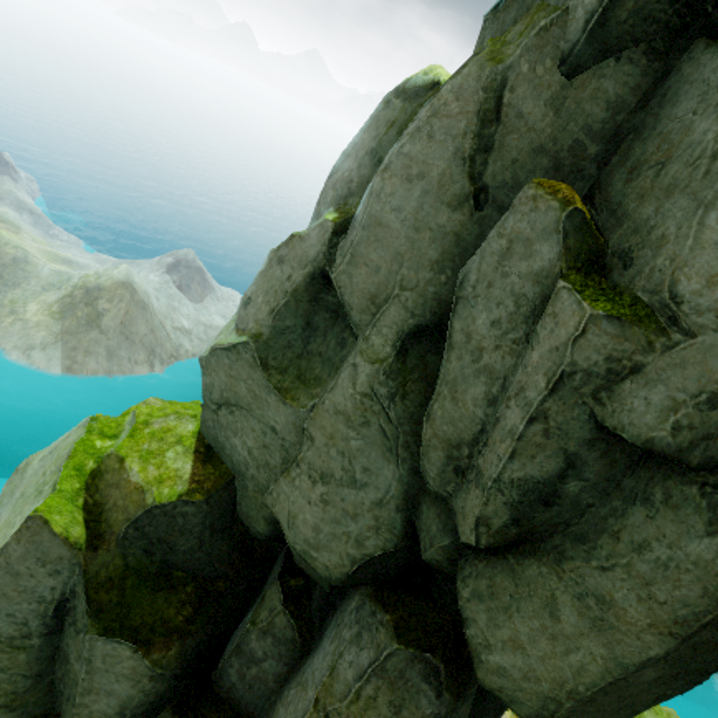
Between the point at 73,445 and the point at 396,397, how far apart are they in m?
5.93

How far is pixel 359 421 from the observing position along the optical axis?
21.3 feet

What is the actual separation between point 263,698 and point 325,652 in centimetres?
212

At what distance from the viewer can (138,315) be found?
137 feet

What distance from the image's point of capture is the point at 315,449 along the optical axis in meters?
7.01

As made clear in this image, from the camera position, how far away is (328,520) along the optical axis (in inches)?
278

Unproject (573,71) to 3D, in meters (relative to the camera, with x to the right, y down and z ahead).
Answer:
(2.01, -2.65, 4.95)

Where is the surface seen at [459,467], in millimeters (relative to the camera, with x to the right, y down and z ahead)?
(1098, 1184, 5588)

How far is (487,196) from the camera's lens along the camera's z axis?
5.57 metres

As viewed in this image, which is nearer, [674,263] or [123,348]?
[674,263]

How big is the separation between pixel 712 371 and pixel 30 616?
996 cm

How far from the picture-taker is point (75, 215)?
2807 inches

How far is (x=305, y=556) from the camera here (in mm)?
7499

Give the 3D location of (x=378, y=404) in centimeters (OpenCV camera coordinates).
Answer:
(25, 57, 637)

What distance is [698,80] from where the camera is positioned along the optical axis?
4303 millimetres

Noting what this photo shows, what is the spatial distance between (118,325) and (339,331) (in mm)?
37972

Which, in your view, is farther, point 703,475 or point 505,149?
point 505,149

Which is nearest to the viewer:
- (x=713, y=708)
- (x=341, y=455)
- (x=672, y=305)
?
(x=672, y=305)

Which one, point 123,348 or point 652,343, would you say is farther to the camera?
point 123,348

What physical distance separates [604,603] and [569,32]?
531cm

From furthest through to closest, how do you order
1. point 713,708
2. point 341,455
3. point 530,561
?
point 713,708 > point 341,455 > point 530,561

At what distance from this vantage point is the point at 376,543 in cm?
685

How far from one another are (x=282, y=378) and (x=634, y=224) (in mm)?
4748
